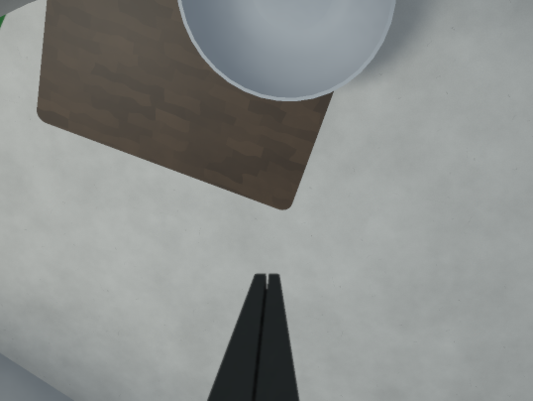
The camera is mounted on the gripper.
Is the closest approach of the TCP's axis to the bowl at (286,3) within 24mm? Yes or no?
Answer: No.
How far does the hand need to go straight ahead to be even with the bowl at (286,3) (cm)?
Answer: About 32.7cm.
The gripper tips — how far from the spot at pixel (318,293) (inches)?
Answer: About 16.6in.
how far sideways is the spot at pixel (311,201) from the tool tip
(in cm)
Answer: Right 1.5cm.
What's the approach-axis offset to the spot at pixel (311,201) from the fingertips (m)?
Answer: About 0.284m.
